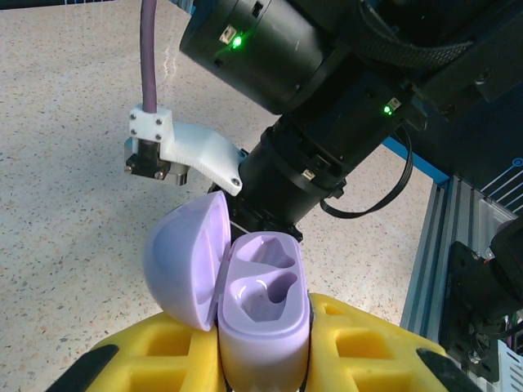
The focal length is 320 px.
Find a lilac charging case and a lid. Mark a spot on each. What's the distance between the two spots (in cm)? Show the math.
Lilac charging case: at (249, 282), depth ≈ 7.6 cm
Lid: at (188, 245), depth ≈ 6.4 cm
Gap in the image plane ≈ 1.6 cm
Depth gap = 7.6 − 6.4 = 1.2 cm
Distance = √(gap in the image plane² + depth gap²) = √(1.6² + 1.2²) = 2.0 cm
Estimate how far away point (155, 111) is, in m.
0.176
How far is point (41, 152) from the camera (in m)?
0.341
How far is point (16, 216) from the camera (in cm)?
28.9
